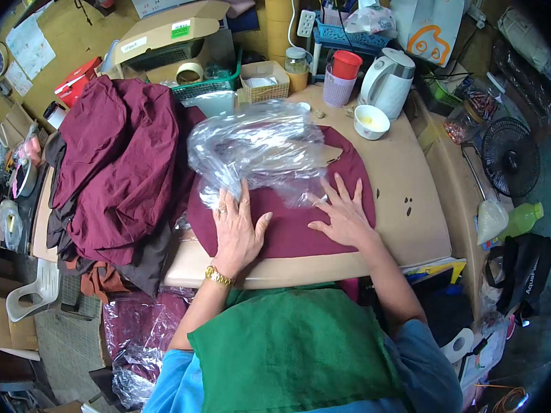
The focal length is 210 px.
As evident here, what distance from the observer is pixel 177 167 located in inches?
16.67

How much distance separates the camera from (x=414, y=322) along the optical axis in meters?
0.26

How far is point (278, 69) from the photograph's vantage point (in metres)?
0.58

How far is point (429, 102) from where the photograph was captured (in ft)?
2.00

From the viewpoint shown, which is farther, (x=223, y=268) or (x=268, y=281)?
(x=268, y=281)

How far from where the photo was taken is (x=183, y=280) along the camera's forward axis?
40.9 cm

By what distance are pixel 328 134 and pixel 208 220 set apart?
1.122 feet

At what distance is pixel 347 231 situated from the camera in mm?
408

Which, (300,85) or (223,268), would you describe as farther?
(300,85)

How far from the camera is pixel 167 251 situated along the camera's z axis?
1.283 ft

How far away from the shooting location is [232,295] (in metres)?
0.47

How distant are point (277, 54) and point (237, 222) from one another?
635 millimetres

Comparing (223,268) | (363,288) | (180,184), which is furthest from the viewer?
(363,288)

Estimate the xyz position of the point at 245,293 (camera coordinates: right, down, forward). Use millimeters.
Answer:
(-72, 213, 487)

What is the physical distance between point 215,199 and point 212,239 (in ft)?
0.25

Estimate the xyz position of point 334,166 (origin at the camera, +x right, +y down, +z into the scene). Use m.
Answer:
(0.137, -0.094, 0.474)

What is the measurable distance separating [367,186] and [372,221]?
0.271ft

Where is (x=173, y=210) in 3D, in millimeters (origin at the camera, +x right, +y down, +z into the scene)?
(-218, 8, 417)

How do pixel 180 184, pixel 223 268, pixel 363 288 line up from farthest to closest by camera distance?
pixel 363 288 → pixel 180 184 → pixel 223 268

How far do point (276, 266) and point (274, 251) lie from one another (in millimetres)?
36

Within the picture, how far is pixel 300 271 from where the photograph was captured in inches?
17.11

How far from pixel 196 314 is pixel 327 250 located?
0.28 m

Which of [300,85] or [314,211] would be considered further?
[300,85]
